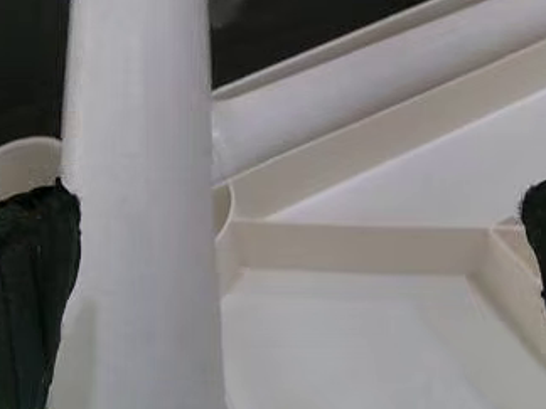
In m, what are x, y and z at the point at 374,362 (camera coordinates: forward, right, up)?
(0.246, 0.035, -0.055)

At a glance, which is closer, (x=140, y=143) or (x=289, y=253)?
(x=140, y=143)

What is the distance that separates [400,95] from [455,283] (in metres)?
0.078

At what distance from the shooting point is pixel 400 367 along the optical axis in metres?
0.244

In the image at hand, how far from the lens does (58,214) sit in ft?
0.311

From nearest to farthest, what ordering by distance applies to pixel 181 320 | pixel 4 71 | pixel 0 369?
pixel 0 369 < pixel 181 320 < pixel 4 71

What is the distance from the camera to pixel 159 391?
126 mm

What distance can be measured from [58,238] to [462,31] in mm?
227

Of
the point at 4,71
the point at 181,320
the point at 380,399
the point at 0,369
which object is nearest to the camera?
the point at 0,369

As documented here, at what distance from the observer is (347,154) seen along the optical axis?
0.284 meters

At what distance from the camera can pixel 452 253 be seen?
0.268m

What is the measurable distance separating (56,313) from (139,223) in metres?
0.042

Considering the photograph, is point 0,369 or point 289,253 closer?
point 0,369

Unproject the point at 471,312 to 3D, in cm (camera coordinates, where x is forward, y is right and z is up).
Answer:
(25.4, 7.2, -3.8)

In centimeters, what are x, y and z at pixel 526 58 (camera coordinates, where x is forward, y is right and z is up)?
(29.6, 11.1, 6.4)

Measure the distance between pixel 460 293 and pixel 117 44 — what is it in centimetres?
16.3

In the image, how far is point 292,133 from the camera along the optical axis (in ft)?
0.871

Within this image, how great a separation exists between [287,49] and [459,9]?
11.0cm

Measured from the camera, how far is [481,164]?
0.967 feet

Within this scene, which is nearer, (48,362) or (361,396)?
(48,362)

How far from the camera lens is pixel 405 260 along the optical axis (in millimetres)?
271

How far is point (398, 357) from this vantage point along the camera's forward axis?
0.808 feet

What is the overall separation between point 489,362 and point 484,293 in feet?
0.094
